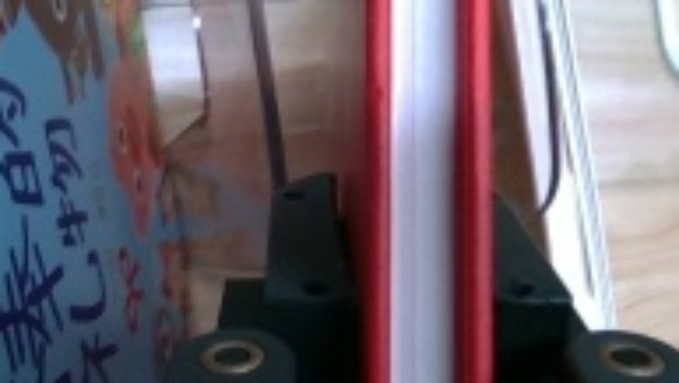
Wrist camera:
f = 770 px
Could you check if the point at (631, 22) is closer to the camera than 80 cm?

Yes

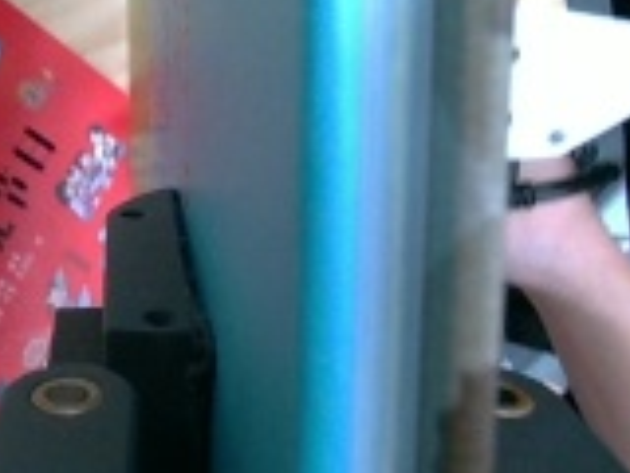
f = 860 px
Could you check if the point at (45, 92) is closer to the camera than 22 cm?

No

